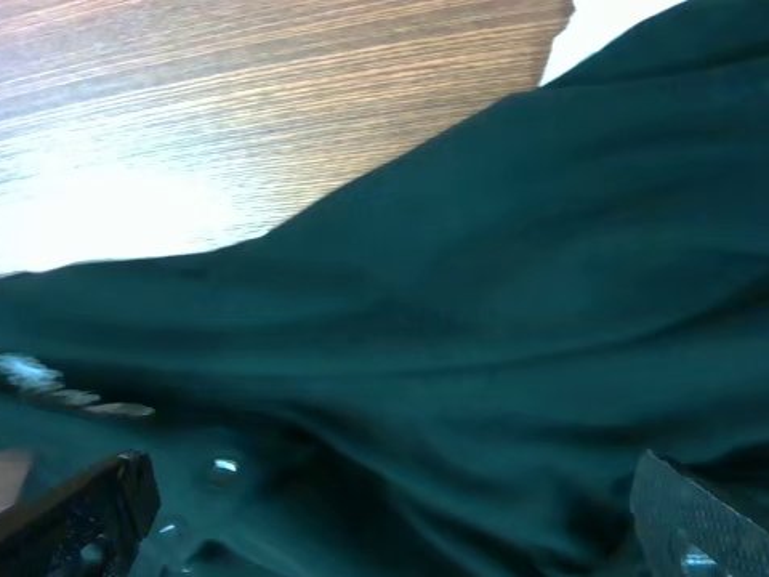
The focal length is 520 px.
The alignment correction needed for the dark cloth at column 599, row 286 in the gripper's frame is 0.093 meters right and 0.027 meters down.
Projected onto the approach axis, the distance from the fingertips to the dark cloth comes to 0.145 meters.
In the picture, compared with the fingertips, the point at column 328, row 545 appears lower.
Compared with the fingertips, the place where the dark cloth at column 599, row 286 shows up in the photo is higher.
